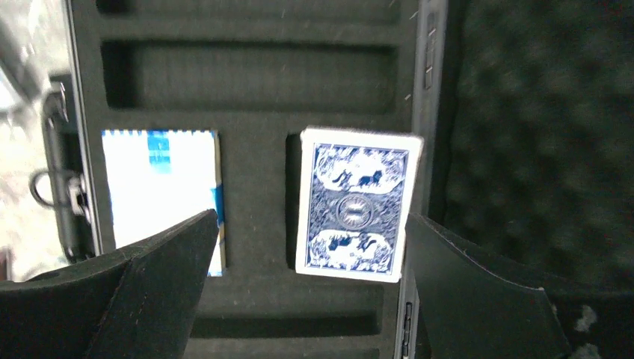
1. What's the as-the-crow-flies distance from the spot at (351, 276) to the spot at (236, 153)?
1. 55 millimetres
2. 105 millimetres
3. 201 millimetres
2
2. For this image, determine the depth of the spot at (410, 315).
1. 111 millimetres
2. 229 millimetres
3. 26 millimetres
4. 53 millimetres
2
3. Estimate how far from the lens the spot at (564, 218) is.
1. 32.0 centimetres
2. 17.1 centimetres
2
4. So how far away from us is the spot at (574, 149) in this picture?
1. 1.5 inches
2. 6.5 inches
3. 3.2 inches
2
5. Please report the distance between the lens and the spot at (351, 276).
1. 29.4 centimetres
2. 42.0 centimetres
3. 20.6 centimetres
3
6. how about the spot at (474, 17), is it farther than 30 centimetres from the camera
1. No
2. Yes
1
